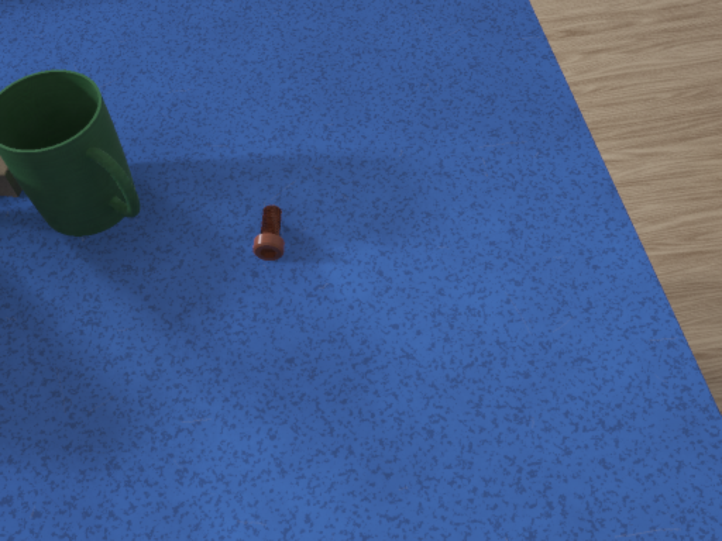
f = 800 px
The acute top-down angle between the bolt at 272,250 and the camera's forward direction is 5 degrees.
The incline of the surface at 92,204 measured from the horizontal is 87 degrees.
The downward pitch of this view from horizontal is 55 degrees.
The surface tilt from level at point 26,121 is 89 degrees.
